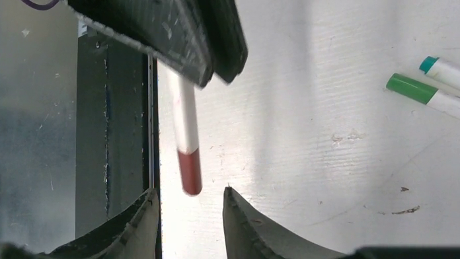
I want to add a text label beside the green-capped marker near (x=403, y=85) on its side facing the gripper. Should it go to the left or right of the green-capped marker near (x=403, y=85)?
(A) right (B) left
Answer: B
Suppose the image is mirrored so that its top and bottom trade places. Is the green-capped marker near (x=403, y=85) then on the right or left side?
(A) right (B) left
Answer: A
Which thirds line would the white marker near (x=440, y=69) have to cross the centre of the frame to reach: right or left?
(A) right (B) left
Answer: B
